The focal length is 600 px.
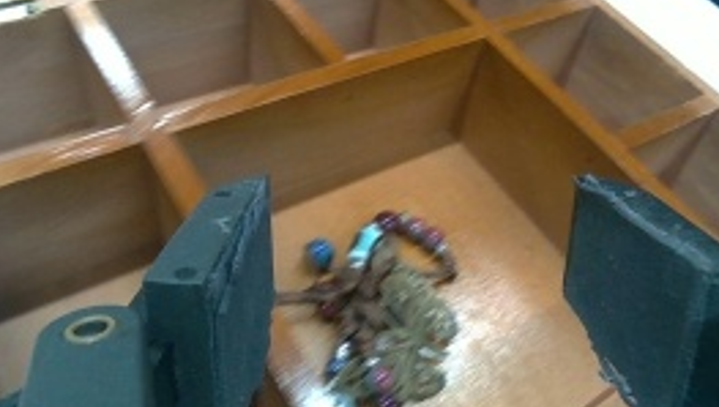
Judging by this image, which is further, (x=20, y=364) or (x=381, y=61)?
(x=381, y=61)

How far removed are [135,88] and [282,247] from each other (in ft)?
0.234

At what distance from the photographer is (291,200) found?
0.217 meters

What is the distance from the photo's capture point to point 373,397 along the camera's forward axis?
6.69 inches

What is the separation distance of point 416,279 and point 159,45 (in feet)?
0.415

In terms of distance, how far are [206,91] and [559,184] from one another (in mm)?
144

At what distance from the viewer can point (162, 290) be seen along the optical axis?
2.73 inches

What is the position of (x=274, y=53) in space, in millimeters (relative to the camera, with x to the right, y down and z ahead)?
(-32, -56, 223)

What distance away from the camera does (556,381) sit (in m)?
0.192

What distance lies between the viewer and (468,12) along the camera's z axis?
22.6 cm

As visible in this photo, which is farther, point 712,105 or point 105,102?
point 712,105

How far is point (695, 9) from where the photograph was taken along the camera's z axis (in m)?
0.360

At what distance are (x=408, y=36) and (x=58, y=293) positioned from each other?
0.167 m

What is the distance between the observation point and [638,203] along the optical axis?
8.7cm

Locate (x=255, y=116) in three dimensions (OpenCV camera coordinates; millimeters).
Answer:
(-31, -26, 180)

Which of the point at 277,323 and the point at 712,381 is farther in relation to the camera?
the point at 277,323

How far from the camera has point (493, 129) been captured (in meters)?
0.232

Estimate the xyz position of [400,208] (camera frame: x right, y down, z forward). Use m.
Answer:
(0.016, 0.002, 0.227)

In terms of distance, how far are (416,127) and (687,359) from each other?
0.168 metres

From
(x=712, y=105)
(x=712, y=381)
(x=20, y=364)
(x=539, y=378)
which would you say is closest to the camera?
(x=712, y=381)

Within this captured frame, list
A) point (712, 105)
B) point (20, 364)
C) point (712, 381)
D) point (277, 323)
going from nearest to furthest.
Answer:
point (712, 381), point (277, 323), point (20, 364), point (712, 105)

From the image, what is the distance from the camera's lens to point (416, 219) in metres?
0.212
